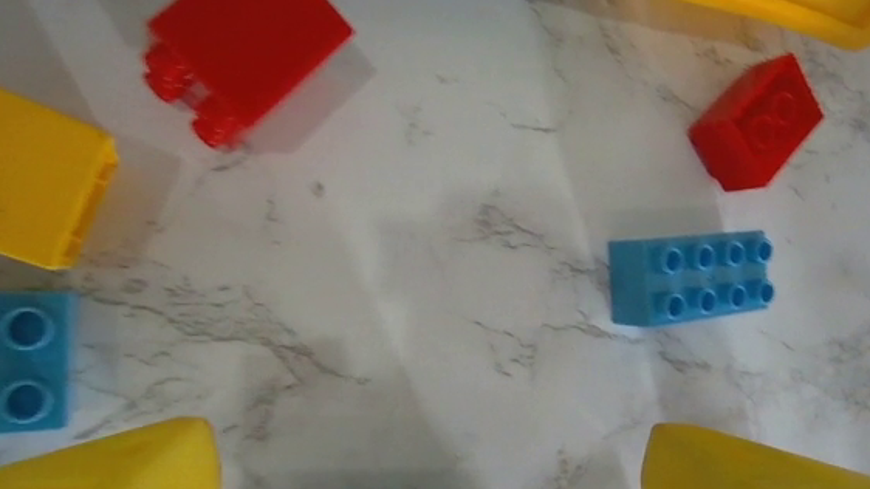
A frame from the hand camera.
### To end up at the red lego seen at <236, 42>, should the yellow lego seen at <22, 172> be nudged left or right?
right

### The yellow lego seen at <22, 172> won't move. To reach it, does the red lego seen at <236, 42> go up or down in the image?
down

### In this photo, with respect to the eight-stud blue lego seen at <691, 277>, does the red lego seen at <236, 42> appear left or right?
left

### How does the red lego seen at <236, 42> compare with the eight-stud blue lego seen at <691, 277> in distance from the camera? Answer farther or closer.
closer

### Does sliding the yellow lego seen at <22, 172> across to the eight-stud blue lego seen at <691, 277> bring it closer to the camera or take it farther from the camera?
farther

### Is the width of the eight-stud blue lego seen at <691, 277> under 1.8 centimeters? Yes or no?
no

